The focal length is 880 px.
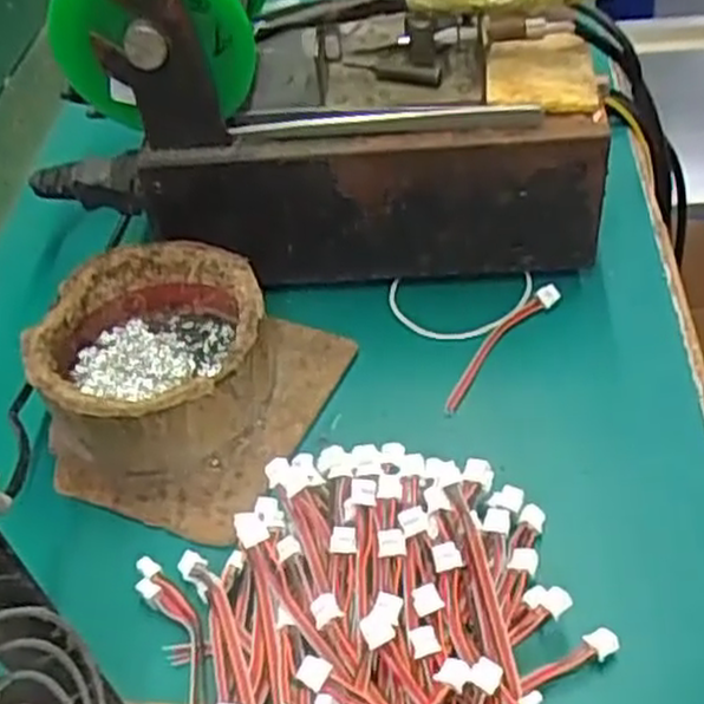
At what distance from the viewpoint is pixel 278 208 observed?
0.349 metres

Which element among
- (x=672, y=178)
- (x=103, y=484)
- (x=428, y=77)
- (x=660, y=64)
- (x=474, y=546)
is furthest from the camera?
(x=660, y=64)

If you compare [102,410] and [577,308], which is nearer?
[102,410]

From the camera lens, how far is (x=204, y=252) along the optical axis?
339mm

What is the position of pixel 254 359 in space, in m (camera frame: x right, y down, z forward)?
(-0.035, 0.003, 0.317)

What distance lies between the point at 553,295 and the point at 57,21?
209mm

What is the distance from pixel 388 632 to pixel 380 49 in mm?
232

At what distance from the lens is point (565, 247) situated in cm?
35.9

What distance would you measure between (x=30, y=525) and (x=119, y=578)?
0.043 meters

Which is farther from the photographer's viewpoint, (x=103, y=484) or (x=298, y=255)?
(x=298, y=255)

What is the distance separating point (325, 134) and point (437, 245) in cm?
6.4

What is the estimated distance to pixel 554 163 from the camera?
330 mm

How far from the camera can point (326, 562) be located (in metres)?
0.271

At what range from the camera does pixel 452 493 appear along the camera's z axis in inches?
10.91

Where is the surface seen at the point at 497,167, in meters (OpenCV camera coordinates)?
(0.055, -0.069, 0.332)

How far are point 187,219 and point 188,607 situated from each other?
15.6 cm

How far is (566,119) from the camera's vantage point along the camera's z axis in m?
0.327

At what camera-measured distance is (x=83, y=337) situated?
13.97 inches

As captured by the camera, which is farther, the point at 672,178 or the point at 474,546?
the point at 672,178

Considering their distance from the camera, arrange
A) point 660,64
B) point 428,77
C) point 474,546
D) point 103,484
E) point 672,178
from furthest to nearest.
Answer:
point 660,64, point 672,178, point 428,77, point 103,484, point 474,546

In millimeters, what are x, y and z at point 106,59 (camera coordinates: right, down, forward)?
(-85, -102, 313)

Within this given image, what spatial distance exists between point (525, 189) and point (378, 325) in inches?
3.14

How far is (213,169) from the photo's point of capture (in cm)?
33.8
